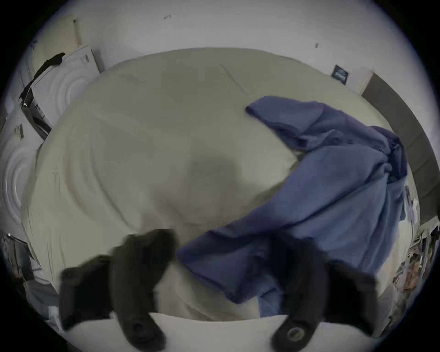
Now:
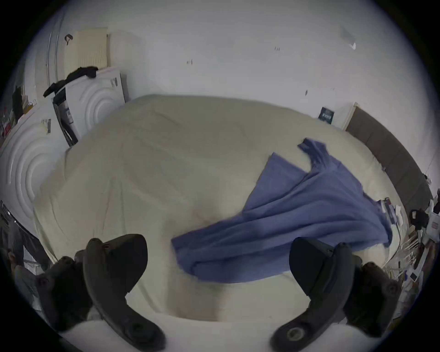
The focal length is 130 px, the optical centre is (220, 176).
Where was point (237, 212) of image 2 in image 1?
[188, 231]
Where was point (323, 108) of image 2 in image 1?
[337, 66]
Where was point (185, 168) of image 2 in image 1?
[118, 139]
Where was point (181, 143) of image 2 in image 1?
[127, 102]
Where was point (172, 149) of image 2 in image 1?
[114, 114]
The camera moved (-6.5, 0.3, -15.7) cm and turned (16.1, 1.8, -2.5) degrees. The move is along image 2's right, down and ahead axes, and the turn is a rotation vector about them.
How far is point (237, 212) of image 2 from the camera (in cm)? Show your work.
Same point in image 1: (188, 231)
Lens distortion: too large to triangulate
Estimated depth ≈ 24.0 cm
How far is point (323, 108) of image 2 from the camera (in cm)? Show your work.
Same point in image 1: (337, 66)
Lens distortion: too large to triangulate
Estimated depth ≈ 84.8 cm
